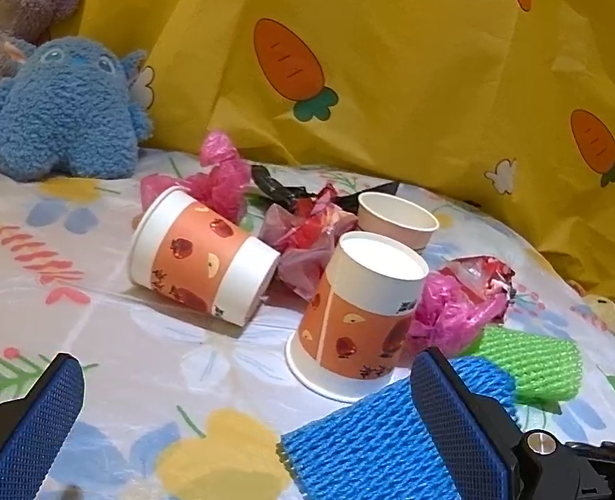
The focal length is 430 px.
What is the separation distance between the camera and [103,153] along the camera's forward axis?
1.318ft

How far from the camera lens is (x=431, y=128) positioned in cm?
57.0

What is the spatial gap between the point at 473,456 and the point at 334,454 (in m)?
0.12

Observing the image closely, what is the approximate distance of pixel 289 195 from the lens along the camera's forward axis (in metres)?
0.44

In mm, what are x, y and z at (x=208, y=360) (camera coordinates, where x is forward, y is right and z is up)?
(236, -56, -64)

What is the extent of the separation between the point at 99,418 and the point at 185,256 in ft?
0.35

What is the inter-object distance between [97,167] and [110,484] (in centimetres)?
34.4

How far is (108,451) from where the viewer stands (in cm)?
16.0

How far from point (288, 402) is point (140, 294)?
125mm

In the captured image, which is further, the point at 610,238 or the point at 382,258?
the point at 610,238

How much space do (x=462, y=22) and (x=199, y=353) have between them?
1.663 feet

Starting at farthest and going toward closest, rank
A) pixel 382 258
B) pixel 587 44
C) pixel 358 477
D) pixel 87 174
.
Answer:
1. pixel 587 44
2. pixel 87 174
3. pixel 382 258
4. pixel 358 477

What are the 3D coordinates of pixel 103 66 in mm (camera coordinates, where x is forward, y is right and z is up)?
(431, -237, 220)

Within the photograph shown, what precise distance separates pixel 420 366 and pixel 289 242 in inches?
7.30

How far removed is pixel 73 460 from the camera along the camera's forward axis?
14.9 centimetres

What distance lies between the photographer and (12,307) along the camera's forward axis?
0.21 meters

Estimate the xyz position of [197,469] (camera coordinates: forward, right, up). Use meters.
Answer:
(0.169, -0.046, -0.099)

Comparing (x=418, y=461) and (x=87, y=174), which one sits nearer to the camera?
(x=418, y=461)

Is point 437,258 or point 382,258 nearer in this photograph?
point 382,258

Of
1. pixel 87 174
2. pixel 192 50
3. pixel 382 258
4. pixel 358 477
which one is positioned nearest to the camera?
pixel 358 477

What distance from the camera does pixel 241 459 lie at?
0.18m

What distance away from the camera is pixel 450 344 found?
10.34 inches

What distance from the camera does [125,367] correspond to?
210mm
